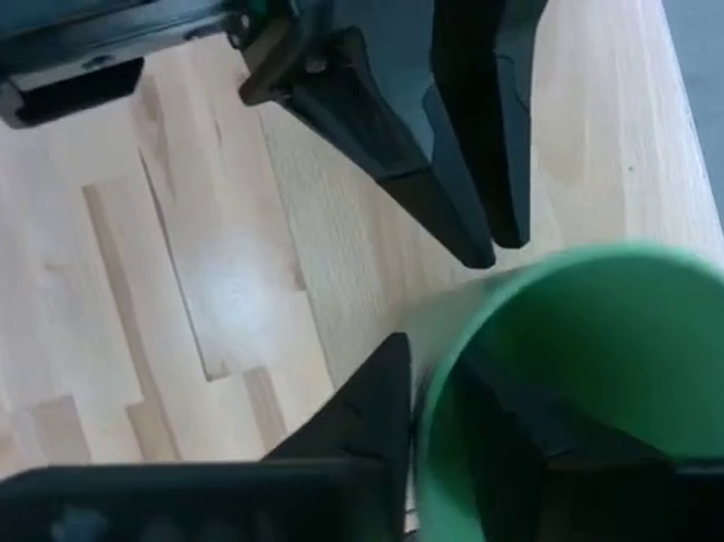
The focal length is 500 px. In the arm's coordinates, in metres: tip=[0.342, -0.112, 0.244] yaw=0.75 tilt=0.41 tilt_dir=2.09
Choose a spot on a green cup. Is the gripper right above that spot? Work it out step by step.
Green cup: pixel (624, 324)
Where the gripper would land: (393, 324)
Gap right in the picture ≈ 0.056 m
Gap up in the picture ≈ 0.006 m
Picture right, in the arm's axes = (cos(yaw), sin(yaw)) = (cos(0.75), sin(0.75)) = (0.732, 0.682)
Picture up, in the arm's axes = (-sin(yaw), cos(yaw)) = (-0.682, 0.732)
Move = gap right · picture right + gap up · picture up = 0.056 · (0.732, 0.682) + 0.006 · (-0.682, 0.732) = (0.037, 0.043) m
Target = tip + move = (0.342, -0.112) + (0.037, 0.043) = (0.379, -0.069) m
Length of the move = √(0.037² + 0.043²) = 0.057 m
Lined up (within 0.02 m)? 0.057 ≥ 0.02, so no
